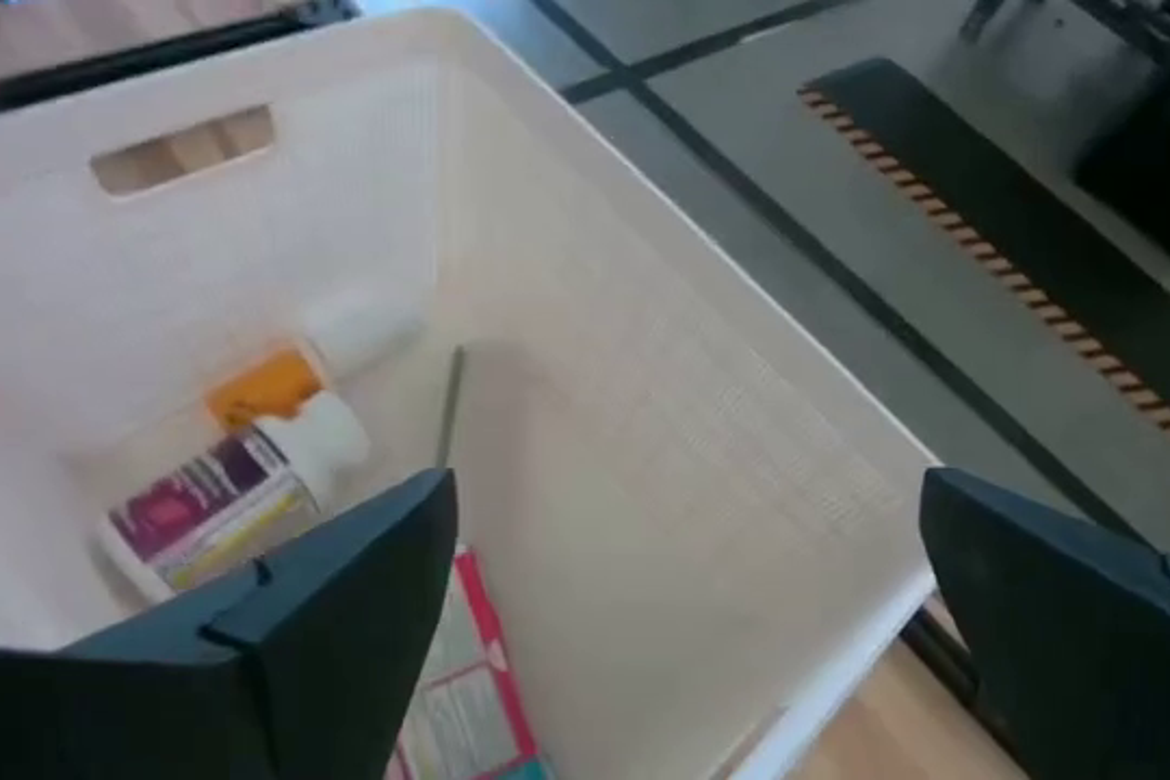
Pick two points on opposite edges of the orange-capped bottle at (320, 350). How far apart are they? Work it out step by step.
True size ≈ 13.1 cm
Opposite edges: (218, 419), (395, 301)
Apparent size = √((395 − 218)² + (419 − 301)²) = 213 px
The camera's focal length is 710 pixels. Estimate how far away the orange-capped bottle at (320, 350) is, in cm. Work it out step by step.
Depth = focal length × true size / apparent size = 710 × 13.1 / 213 = 43.7 cm
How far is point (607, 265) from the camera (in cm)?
38.6
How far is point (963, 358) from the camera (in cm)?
176.9
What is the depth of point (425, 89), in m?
0.392
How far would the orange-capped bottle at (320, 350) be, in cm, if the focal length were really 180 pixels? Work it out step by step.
Depth = focal length × true size / apparent size = 180 × 13.1 / 213 = 11.1 cm
